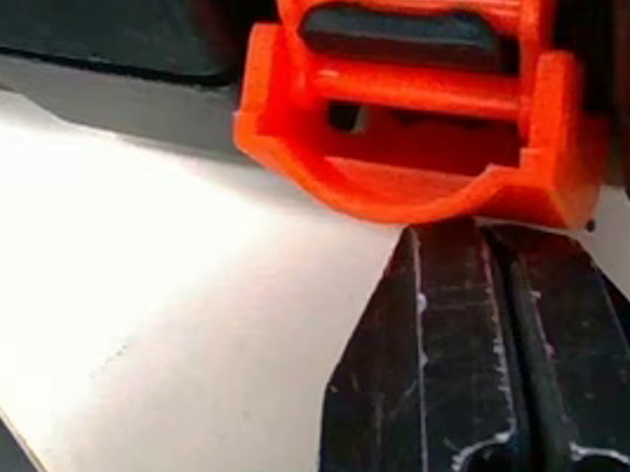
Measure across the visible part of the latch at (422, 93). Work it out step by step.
True size ~ 2.6 cm
Edge pixels: (243, 83), (580, 103)
Size in pixels = sqrt((580 - 243)**2 + (103 - 83)**2) = 338 px
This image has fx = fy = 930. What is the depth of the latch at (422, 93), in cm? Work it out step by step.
Distance from the camera = focal length * true size / size in pixels = 930 * 2.6 / 338 = 7.2 cm
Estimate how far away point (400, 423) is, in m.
0.06
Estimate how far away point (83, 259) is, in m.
0.12
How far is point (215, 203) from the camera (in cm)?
11.7
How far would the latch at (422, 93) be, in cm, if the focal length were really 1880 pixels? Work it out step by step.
Distance from the camera = focal length * true size / size in pixels = 1880 * 2.6 / 338 = 14.5 cm
